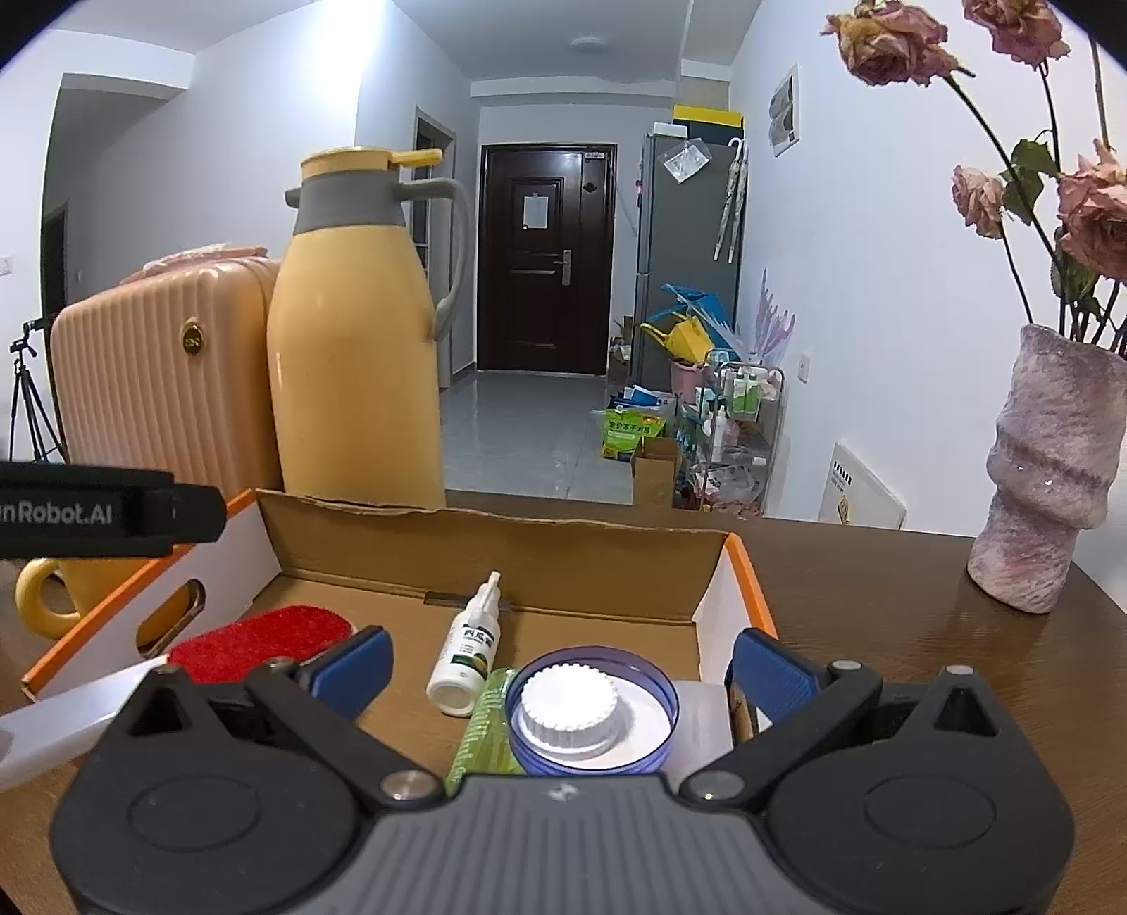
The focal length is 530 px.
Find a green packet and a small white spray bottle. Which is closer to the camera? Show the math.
Green packet: pixel (483, 751), depth ≈ 19.9 cm
Small white spray bottle: pixel (467, 652), depth ≈ 26.0 cm
Compare the depths: 19.9 < 26.0
Answer: green packet
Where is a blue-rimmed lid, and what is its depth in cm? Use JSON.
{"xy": [616, 662], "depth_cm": 21.4}
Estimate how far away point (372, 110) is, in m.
2.079
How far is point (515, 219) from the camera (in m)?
4.090
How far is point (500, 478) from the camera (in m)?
2.594
